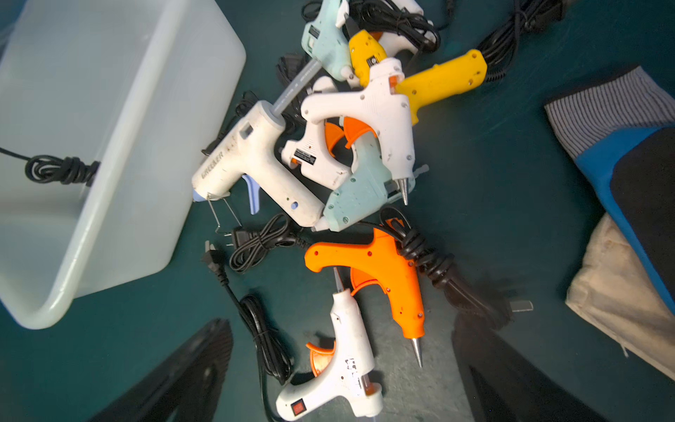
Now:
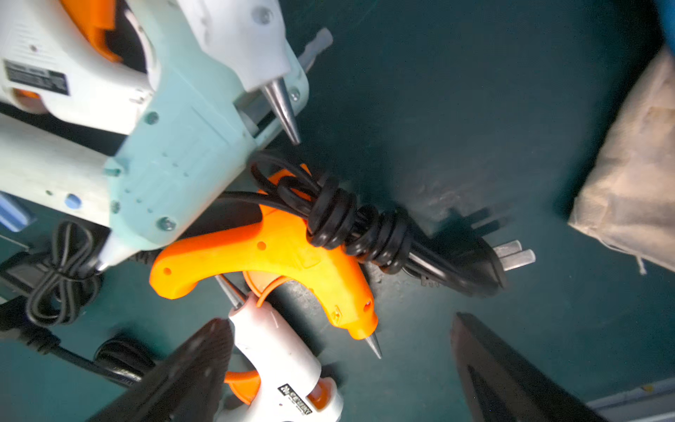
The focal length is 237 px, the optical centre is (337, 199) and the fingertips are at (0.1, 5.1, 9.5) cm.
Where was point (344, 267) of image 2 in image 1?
[412, 281]
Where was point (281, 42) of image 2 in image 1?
[414, 167]
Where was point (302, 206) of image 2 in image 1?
[404, 230]
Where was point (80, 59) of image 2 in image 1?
[325, 154]
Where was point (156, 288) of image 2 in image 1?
[306, 260]
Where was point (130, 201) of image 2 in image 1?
[337, 206]
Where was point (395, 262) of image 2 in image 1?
[443, 279]
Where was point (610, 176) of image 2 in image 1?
[587, 274]
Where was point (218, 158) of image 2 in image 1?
[372, 200]
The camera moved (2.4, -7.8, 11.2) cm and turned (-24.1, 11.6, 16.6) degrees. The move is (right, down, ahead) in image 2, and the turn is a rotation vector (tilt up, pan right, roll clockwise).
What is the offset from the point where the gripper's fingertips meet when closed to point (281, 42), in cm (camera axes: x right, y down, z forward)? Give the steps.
Match in image 1: (414, 167)
Lens distortion: small
With the camera's turn undone = (414, 167) rotated by (24.1, -11.6, -16.6) degrees = (343, 39)
Parallax in x = 343 − 281 = 62 px
Pixels from centre = 343 − 337 = 6 px
Depth = (focal length × move right − pixels from centre × move ahead) / parallax = (237 × 2.4 − 6 × 11.2) / 62 = (568.8 − 67.2) / 62 = 501.6 / 62 = 8.1 cm
Right of the camera ≈ -1.9 cm
Down from the camera ≈ -5.0 cm
Offset = (right, down, depth) − fingertips = (-1.9, -5.0, 8.1) − (0.1, 5.1, 9.5) = (-2.0, -10.1, -1.4) cm
Would closing now pinch that exact spot? no
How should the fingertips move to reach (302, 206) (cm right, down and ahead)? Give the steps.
Match in image 1: (404, 230)
Lens distortion: small
With the camera's turn undone = (404, 230) rotated by (24.1, -11.6, -16.6) degrees = (348, 116)
Parallax in y = 116 − 206 = -90 px
Pixels from centre = 116 − 199 = -83 px
Depth = (focal length × move down − pixels from centre × move ahead) / parallax = (237 × (-7.8) − (-83) × 11.2) / (-90) = (-1848.6 − (-929.6)) / (-90) = -919 / (-90) = 10.2 cm
Right of the camera = (x − centre x) × depth / focal length = (302 − 337) × 10.2 / 237 = -1.5 cm
Down from the camera = (y − centre y) × depth / focal length = (206 − 199) × 10.2 / 237 = 0.3 cm
Offset = (right, down, depth) − fingertips = (-1.5, 0.3, 10.2) − (0.1, 5.1, 9.5) = (-1.6, -4.8, 0.7) cm
Would closing now pinch that exact spot? no
